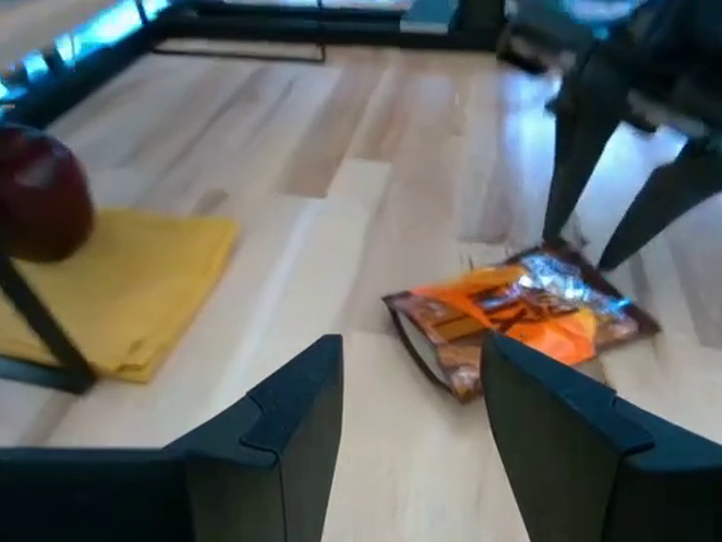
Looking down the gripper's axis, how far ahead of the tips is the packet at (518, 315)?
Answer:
12.6 cm.
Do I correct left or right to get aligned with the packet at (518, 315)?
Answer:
Right.
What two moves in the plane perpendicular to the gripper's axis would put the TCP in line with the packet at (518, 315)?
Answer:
Right by 7.0 cm, down by 4.6 cm.
